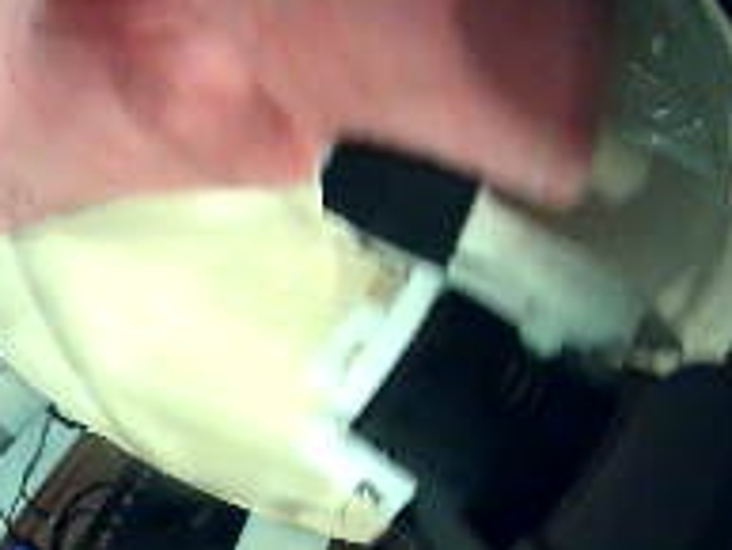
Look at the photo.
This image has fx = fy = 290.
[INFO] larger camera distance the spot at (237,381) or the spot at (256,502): spot at (256,502)
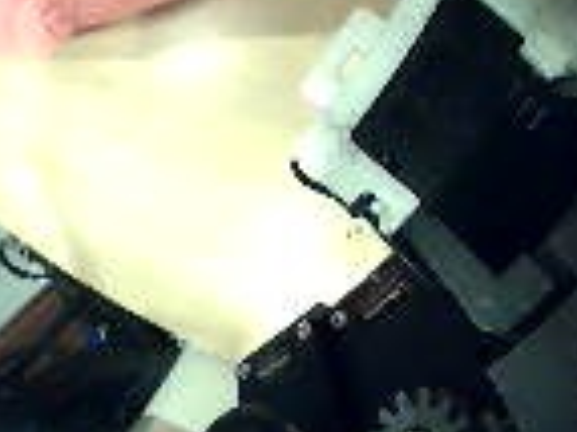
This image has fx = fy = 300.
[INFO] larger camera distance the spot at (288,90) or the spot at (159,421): spot at (159,421)
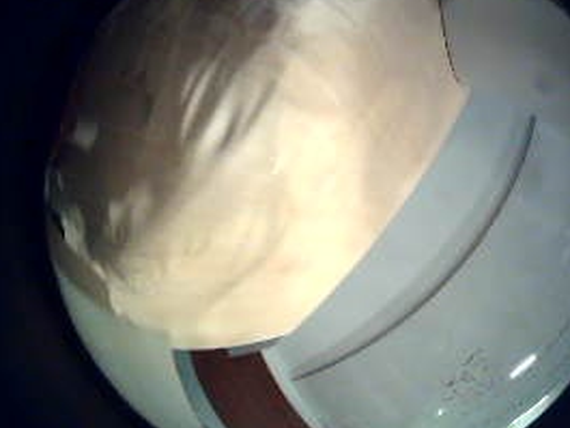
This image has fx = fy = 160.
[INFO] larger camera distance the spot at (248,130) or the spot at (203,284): spot at (203,284)
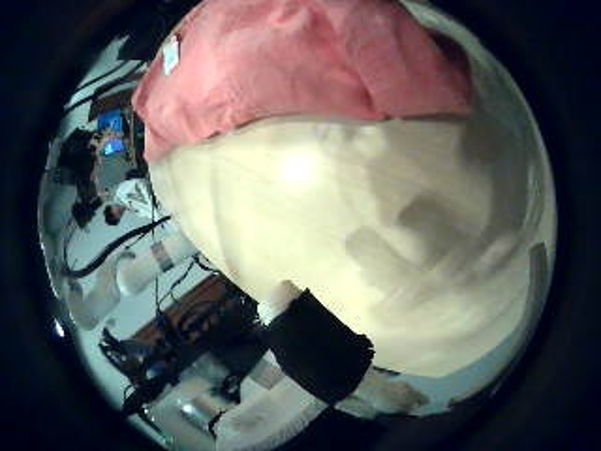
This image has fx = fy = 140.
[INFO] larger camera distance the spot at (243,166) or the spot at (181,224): spot at (181,224)
